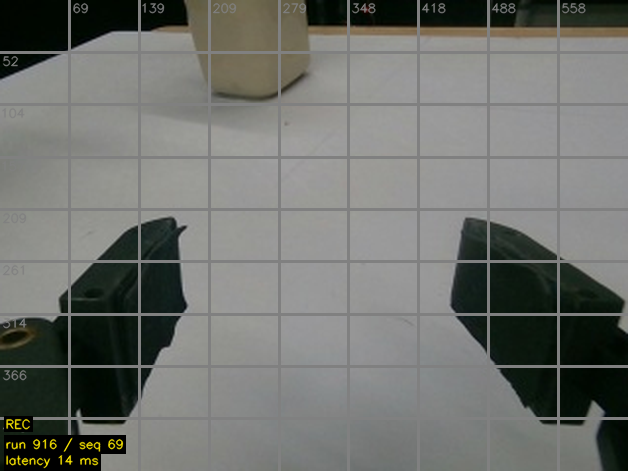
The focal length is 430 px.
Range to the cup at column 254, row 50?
Its depth is about 33.1 cm.
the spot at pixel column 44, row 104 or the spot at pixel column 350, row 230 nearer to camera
The spot at pixel column 350, row 230 is nearer the lens.
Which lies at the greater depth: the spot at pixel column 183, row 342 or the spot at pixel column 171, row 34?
Farther: the spot at pixel column 171, row 34
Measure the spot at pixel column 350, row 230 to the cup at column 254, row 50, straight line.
My estimate is 19.3 cm.
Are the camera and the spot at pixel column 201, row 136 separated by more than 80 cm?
nope
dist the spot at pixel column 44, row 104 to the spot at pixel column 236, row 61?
Approximately 23.8 cm.
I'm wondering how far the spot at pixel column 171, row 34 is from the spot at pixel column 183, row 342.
Roughly 55.1 cm.
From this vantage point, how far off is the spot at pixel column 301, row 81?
That's 38.8 cm.
